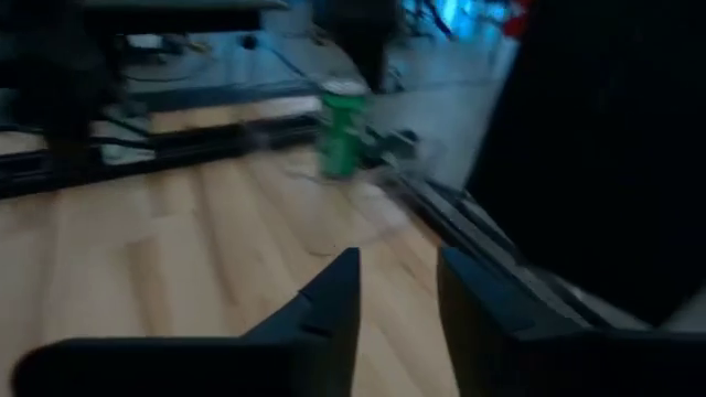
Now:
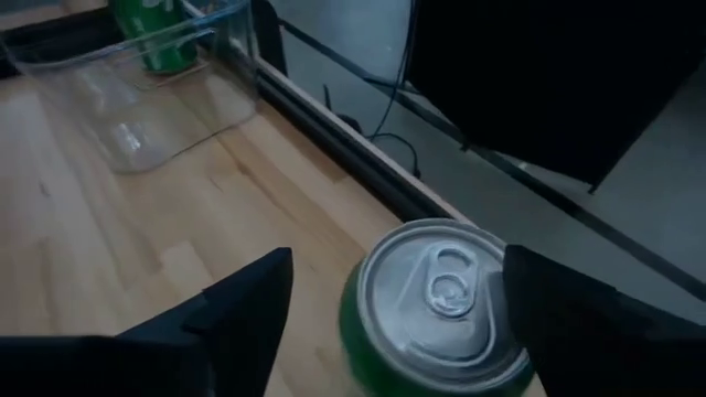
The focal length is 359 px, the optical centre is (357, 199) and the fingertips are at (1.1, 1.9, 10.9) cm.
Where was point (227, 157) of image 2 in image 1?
[392, 255]
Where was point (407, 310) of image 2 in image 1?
out of view
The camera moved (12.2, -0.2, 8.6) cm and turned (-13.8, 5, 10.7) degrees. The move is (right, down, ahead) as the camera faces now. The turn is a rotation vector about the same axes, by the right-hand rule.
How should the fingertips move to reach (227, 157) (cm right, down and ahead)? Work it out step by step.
Match in image 1: (392, 255)
Lens distortion: small
Corrected for the turn = (392, 255) rotated by (13.8, -5, -10.7) degrees = (362, 164)
Disparity in x = 362 - 227 = 135 px
Pixels from centre = 362 - 357 = 5 px
Depth = (focal length * move right - pixels from centre * move ahead) / disparity = (359 * 12.2 - 5 * 8.6) / 135 = (4379.8 - 43) / 135 = 4336.8 / 135 = 32.1 cm
Right of the camera = (x - centre x) * depth / focal length = (227 - 357) * 32.1 / 359 = -11.6 cm
Down from the camera = (y - centre y) * depth / focal length = (157 - 199) * 32.1 / 359 = -3.8 cm
Offset = (right, down, depth) - fingertips = (-11.6, -3.8, 32.1) - (1.1, 1.9, 10.9) = (-12.7, -5.7, 21.2) cm
Would closing now pinch that exact spot? no
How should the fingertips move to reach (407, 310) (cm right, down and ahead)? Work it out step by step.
Match in image 1: out of view, so can't triangulate
Estimated depth ≈ 9.8 cm
Right of the camera = (x - centre x) * depth / focal length = (407 - 357) * 9.8 / 359 = 1.4 cm
Down from the camera = (y - centre y) * depth / focal length = (310 - 199) * 9.8 / 359 = 3.0 cm
Offset = (right, down, depth) - fingertips = (1.4, 3.0, 9.8) - (1.1, 1.9, 10.9) = (0.3, 1.1, -1.1) cm
Would closing now pinch that exact spot? yes
